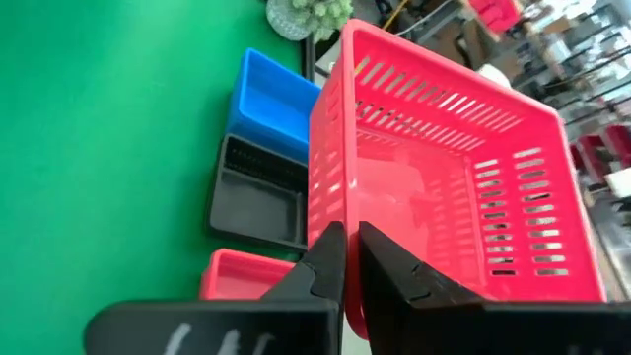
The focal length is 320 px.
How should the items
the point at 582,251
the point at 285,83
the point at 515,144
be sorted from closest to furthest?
the point at 582,251
the point at 515,144
the point at 285,83

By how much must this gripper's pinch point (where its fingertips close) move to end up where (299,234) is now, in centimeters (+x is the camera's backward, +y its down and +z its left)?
(-31.6, 5.2, 3.3)

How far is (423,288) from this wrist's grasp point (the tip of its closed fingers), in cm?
4.8

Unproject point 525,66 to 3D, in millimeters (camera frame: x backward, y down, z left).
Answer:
(-3288, -1181, -2160)

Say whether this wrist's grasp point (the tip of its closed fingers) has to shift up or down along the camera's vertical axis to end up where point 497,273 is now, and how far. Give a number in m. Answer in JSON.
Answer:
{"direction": "down", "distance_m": 0.040}

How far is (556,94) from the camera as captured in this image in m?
4.834

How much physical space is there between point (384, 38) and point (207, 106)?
1.088 feet

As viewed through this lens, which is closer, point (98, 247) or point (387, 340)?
point (387, 340)

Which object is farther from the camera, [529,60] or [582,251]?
[529,60]

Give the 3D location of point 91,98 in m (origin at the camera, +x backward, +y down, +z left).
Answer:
(-0.333, -0.086, 0.235)

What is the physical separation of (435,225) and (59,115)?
352 millimetres

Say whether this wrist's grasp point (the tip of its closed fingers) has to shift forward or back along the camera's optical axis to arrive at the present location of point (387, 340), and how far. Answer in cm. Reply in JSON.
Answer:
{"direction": "back", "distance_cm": 4.0}

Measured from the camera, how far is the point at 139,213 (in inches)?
12.63

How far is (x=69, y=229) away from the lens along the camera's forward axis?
0.915ft

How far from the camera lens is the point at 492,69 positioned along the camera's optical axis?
2.838m

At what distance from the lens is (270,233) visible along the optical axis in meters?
0.403

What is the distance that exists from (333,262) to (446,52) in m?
3.814

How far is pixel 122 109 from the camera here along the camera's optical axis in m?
0.349

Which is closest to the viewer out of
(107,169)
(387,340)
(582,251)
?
(387,340)

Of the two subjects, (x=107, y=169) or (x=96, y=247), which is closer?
(x=96, y=247)

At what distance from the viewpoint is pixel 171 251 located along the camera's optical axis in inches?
12.85

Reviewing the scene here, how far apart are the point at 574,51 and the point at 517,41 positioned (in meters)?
2.039

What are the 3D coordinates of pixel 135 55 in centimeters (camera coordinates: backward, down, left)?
(-38.3, -15.1, 21.7)

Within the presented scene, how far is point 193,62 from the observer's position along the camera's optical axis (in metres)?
0.436

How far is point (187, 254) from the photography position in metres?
0.336

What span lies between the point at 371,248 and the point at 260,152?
30.5cm

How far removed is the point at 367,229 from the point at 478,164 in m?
0.162
